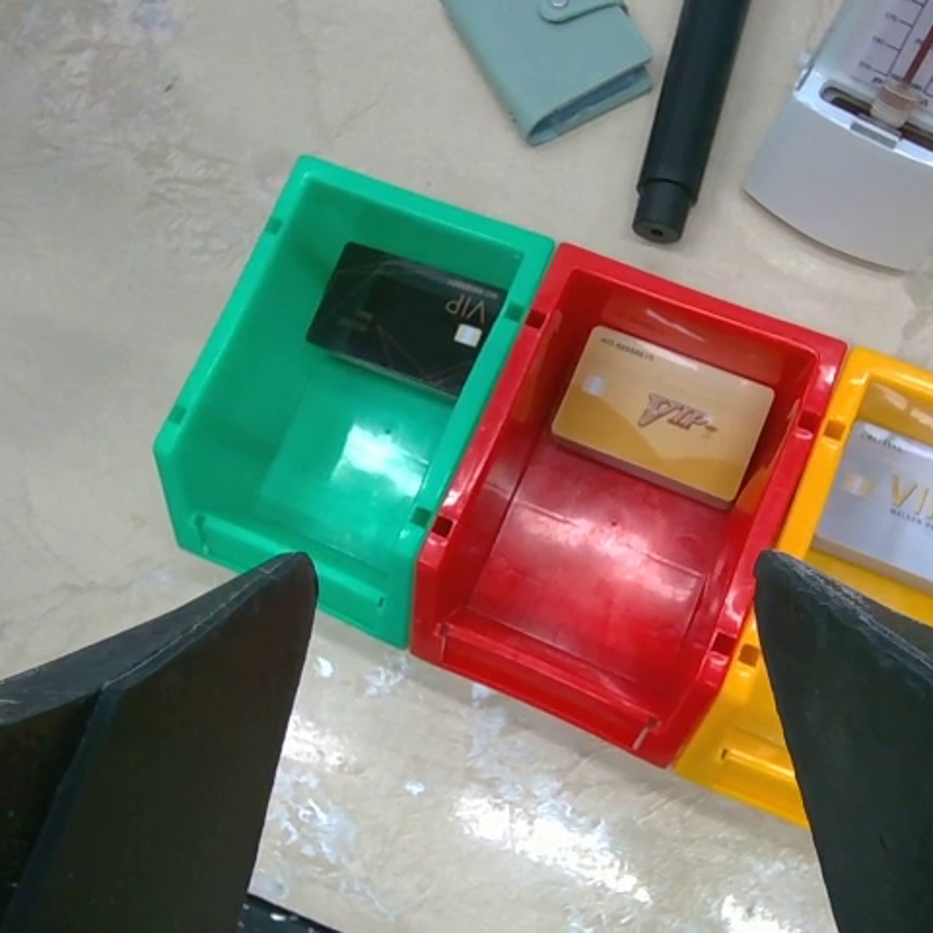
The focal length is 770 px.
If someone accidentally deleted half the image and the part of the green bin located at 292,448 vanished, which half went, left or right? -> left
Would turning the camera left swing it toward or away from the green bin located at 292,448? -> toward
